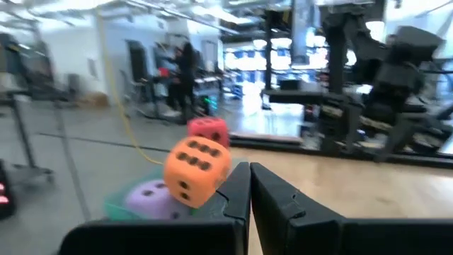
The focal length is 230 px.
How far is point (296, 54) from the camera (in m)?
1.099
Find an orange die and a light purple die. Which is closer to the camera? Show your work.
Orange die: at (197, 167), depth ≈ 31.1 cm
Light purple die: at (150, 202), depth ≈ 35.3 cm
Depths: 31.1 < 35.3
Answer: orange die
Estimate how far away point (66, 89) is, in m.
5.598
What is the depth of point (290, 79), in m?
1.170
